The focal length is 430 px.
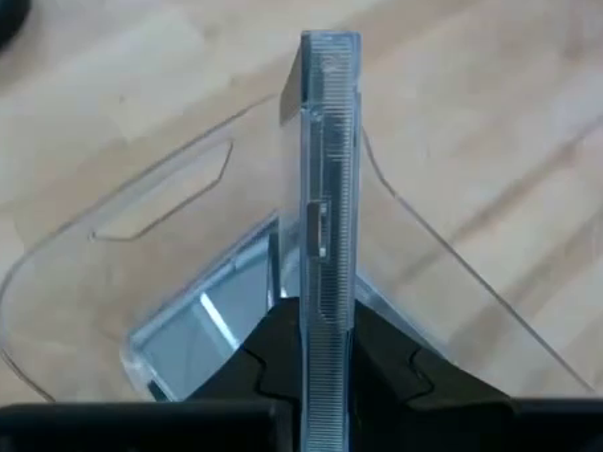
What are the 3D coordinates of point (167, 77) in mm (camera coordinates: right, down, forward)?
(-99, -110, 311)

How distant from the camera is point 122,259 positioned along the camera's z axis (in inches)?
10.03

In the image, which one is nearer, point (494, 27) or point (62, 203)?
point (62, 203)

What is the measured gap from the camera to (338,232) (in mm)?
77

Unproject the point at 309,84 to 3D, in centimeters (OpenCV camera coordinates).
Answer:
(0.1, -2.5, 7.5)

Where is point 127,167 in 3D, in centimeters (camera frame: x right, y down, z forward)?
(-11.7, -3.9, 28.1)

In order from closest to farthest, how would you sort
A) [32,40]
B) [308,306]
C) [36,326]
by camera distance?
[308,306] < [36,326] < [32,40]

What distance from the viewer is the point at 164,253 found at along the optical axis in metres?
0.259

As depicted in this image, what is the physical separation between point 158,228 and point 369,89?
185mm

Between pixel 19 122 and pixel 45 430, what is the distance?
0.319 meters

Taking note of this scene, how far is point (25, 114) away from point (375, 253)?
10.19 inches

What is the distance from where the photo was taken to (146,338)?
23.3 centimetres

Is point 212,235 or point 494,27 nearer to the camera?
point 212,235

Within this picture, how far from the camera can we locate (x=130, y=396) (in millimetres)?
224

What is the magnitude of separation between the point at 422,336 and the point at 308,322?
198 millimetres

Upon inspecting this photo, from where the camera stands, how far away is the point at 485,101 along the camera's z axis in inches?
13.03

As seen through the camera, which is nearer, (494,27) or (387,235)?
(387,235)

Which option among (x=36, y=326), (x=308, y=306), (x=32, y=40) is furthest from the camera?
(x=32, y=40)

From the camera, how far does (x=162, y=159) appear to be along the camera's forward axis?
0.286 m

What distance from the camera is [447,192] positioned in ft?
0.977

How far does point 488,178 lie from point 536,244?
0.054m

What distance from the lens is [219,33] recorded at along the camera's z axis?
33.2 cm

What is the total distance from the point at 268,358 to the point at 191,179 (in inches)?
9.02
